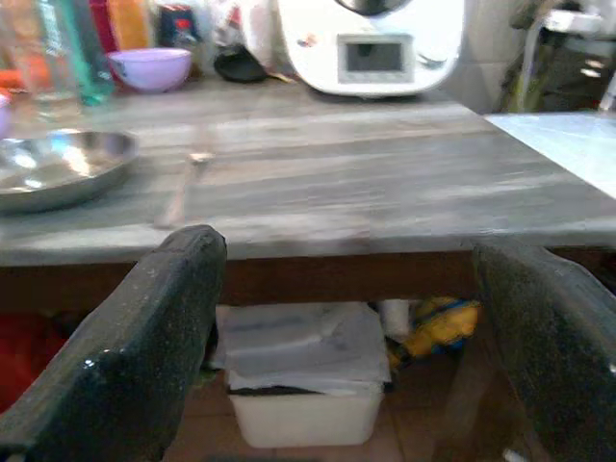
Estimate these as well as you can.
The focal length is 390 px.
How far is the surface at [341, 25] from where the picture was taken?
Its depth is about 0.627 meters.

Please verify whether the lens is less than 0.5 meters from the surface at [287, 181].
yes

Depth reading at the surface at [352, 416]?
About 0.824 meters from the camera.

